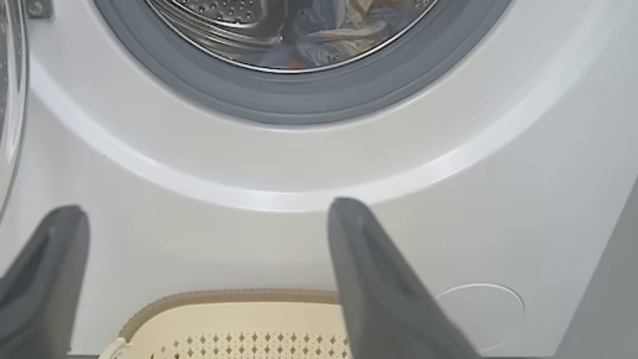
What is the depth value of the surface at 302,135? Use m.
~0.494 metres

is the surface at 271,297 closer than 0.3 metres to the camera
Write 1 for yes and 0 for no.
0

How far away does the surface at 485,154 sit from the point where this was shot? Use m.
~0.501 metres

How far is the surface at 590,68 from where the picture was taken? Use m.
~0.464 metres

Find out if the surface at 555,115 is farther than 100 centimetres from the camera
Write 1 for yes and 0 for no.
0

